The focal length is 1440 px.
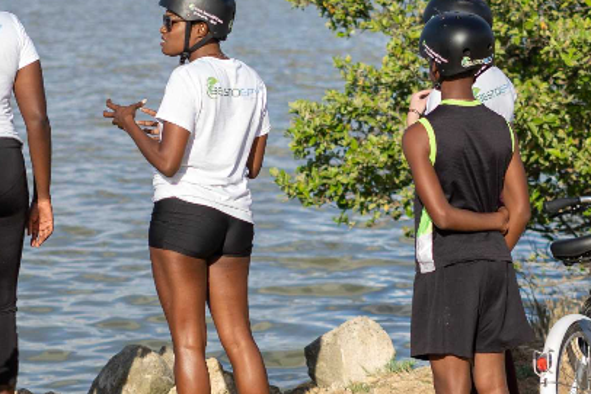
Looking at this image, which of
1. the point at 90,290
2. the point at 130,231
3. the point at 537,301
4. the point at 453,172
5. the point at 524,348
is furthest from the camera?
the point at 130,231

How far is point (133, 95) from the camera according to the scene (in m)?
28.5

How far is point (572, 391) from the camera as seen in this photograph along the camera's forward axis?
257 inches

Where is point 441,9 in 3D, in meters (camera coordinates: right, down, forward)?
(0.69, -0.88, 6.97)

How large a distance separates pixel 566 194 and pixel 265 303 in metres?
4.41

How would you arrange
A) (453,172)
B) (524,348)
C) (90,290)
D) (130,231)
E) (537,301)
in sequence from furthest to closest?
(130,231)
(90,290)
(537,301)
(524,348)
(453,172)

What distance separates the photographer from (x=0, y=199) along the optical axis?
6254mm

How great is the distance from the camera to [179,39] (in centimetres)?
617

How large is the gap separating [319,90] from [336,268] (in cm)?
1277

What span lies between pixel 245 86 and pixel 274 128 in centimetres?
1699

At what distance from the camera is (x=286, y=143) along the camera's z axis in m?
22.4

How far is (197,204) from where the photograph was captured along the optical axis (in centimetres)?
614

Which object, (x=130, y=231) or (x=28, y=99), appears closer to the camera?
(x=28, y=99)

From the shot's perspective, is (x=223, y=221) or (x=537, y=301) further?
(x=537, y=301)

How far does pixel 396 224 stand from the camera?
58.3 feet

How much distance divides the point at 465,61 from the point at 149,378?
3.24m

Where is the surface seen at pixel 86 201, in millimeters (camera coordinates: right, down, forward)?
(-2627, 51, 18057)

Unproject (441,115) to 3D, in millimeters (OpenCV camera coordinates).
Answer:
(586, -327, 5929)

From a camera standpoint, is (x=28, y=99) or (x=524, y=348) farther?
(x=524, y=348)

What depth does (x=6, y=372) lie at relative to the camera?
648cm

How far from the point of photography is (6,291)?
644cm

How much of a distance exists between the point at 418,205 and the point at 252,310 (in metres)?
6.91

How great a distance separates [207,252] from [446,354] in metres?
1.10
